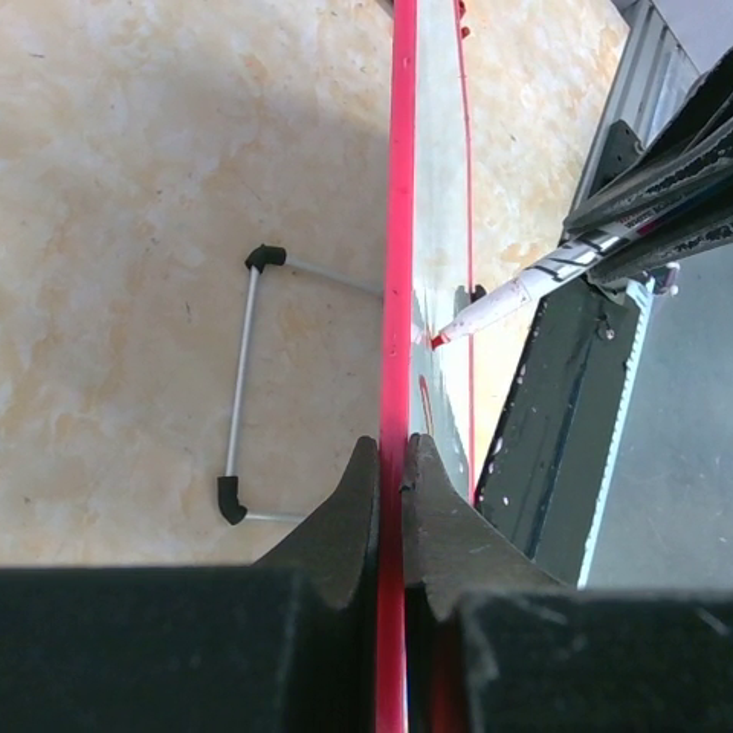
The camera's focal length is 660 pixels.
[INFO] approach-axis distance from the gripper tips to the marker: 7cm
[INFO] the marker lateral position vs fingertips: 5cm to the right
